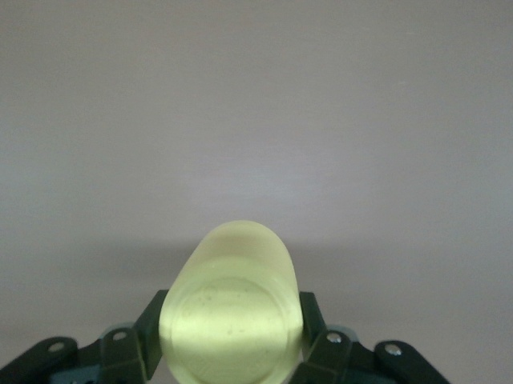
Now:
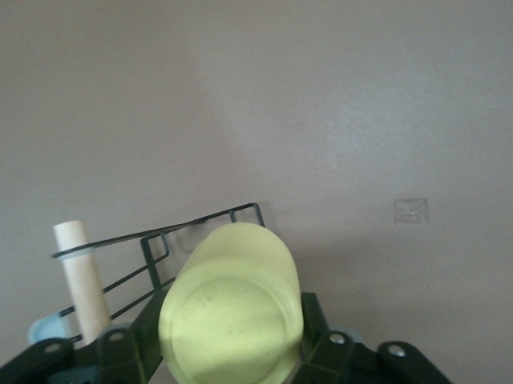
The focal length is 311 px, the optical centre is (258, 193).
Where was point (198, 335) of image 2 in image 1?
moved
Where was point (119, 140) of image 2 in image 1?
out of view
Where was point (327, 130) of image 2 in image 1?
[33, 256]
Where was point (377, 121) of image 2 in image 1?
[82, 264]
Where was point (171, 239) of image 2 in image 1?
out of view
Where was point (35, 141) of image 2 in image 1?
out of view
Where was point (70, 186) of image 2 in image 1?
out of view
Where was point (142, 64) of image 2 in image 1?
out of view
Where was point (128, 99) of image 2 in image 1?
out of view
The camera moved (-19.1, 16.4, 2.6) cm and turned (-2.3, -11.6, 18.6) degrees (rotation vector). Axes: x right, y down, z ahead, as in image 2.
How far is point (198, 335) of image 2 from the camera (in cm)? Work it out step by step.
In image 1: it moved, so can't triangulate
Depth ≈ 12.4 cm
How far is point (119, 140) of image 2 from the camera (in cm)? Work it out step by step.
In image 1: out of view, so can't triangulate
Depth ≈ 34.8 cm
